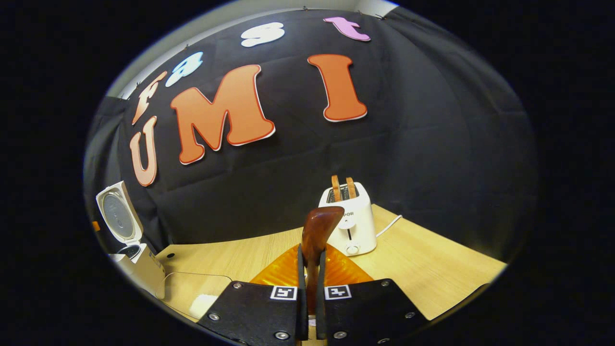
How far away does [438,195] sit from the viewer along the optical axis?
41.4cm

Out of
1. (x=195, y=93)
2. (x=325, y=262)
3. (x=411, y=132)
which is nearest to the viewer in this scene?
(x=325, y=262)

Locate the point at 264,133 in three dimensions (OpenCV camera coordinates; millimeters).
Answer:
(-128, -141, 416)

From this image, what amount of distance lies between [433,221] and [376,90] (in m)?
0.62

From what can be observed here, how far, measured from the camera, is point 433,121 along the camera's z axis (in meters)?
0.38

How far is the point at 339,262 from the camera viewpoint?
0.10m

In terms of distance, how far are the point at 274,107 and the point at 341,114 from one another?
21.1 centimetres

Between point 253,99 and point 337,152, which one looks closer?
point 253,99

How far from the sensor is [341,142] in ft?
1.55

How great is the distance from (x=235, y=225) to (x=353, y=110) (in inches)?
24.49

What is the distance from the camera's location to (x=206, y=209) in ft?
1.50

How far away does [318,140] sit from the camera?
1.505 ft

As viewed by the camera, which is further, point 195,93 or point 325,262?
point 195,93

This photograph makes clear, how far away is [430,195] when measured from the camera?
1.448ft

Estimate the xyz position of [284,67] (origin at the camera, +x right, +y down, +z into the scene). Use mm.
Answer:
(-78, -404, 376)

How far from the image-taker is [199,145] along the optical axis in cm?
38.7

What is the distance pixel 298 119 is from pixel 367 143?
251 millimetres

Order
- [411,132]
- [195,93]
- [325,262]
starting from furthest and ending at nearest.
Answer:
1. [411,132]
2. [195,93]
3. [325,262]

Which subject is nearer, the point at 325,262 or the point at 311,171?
the point at 325,262

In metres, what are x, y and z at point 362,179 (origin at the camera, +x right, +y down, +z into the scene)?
(0.197, 0.013, 0.532)

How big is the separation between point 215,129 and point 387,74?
26.67 inches

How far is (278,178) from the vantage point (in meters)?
0.47

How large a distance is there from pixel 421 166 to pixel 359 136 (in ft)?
0.89
